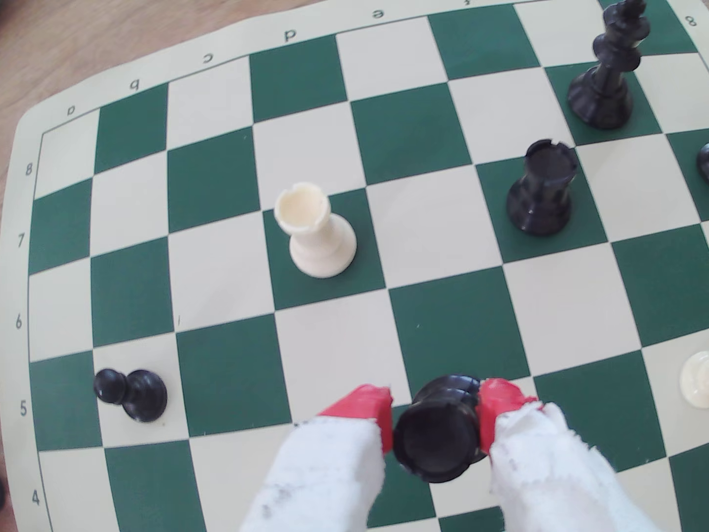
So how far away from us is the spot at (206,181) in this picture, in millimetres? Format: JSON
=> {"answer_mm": 218}
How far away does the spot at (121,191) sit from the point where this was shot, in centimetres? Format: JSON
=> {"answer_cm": 22.4}
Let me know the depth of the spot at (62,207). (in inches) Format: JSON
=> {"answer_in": 9.0}
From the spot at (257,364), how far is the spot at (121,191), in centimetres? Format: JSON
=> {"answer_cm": 9.4}
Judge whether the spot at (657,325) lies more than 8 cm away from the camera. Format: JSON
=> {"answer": true}
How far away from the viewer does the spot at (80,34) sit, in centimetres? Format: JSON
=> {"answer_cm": 26.9}
